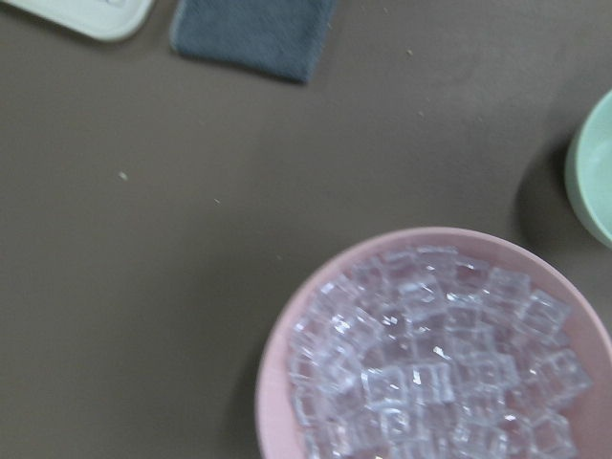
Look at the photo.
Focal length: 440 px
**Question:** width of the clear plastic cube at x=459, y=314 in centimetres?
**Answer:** 2.2 centimetres

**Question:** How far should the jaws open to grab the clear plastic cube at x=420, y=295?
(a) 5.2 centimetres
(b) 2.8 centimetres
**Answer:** b

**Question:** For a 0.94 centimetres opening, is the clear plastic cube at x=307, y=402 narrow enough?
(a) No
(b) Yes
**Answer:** a

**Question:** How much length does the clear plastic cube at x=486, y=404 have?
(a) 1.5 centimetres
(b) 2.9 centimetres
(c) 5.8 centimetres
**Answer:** b

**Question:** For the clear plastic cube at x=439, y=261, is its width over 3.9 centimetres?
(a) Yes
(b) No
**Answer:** b

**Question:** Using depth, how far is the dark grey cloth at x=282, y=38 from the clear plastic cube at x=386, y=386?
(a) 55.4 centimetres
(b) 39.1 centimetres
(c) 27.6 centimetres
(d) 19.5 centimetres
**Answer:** c

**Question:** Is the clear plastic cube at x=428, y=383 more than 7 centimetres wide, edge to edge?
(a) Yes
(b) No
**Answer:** b

